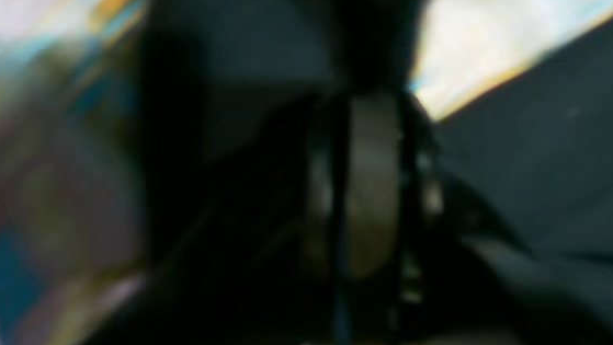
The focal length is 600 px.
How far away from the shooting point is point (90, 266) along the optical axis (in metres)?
0.122

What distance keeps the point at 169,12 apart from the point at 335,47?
3.1 cm

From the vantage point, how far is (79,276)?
0.401ft

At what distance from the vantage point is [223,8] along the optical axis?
11.0cm

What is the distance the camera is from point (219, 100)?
113 mm

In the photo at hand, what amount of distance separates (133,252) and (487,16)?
0.089 meters

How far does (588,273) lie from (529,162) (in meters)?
0.037

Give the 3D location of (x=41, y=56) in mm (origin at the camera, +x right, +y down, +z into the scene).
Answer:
(-46, -20, 109)

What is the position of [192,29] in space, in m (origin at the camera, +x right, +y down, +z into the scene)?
(-0.020, -0.026, 0.109)

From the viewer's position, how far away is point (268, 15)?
0.113m

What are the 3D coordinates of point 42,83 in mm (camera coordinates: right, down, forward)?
(-46, -16, 111)

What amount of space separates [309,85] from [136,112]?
0.108ft

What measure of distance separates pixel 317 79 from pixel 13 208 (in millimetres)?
61

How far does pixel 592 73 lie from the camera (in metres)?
0.133

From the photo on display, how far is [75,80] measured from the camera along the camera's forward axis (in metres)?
0.111

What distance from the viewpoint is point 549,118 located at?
136mm

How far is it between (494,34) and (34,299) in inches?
4.30

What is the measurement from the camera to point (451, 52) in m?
0.127
